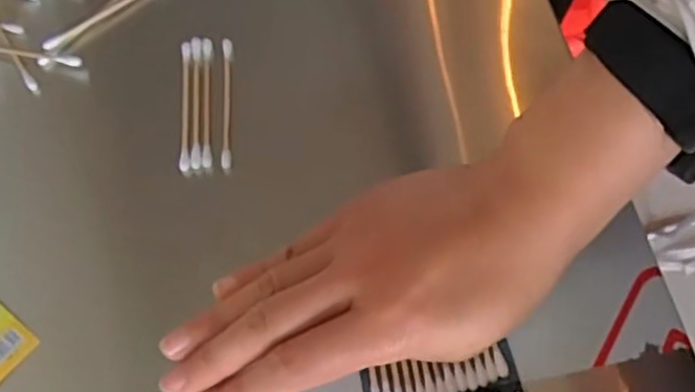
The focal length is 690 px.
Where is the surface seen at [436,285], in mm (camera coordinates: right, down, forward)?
(32, 32, 247)

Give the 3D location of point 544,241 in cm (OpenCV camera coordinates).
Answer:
(7.4, 1.7, 26.1)

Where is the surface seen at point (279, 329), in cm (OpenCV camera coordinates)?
(-2.5, 4.9, 25.5)

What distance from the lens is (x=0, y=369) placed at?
28.4 centimetres

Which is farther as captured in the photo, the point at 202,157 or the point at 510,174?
the point at 202,157

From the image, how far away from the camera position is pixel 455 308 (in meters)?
0.249

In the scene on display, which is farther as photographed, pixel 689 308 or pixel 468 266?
pixel 689 308

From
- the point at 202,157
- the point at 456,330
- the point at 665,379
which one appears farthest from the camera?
the point at 202,157

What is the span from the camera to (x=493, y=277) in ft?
0.835

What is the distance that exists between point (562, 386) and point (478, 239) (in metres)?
0.073

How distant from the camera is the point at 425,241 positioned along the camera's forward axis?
25.8 centimetres

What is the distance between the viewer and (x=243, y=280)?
280 mm

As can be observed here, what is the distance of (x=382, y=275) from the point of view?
0.252 m

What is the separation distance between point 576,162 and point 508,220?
3.2 cm

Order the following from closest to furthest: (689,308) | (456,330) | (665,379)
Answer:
1. (456,330)
2. (665,379)
3. (689,308)

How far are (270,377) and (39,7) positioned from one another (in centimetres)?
24.9

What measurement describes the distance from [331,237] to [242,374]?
63mm

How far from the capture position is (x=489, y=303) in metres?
0.254

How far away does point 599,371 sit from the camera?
0.908 ft

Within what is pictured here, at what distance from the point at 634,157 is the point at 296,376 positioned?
0.474 ft

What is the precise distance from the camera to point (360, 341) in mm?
245

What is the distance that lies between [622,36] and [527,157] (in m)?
0.054

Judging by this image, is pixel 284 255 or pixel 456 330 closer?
pixel 456 330
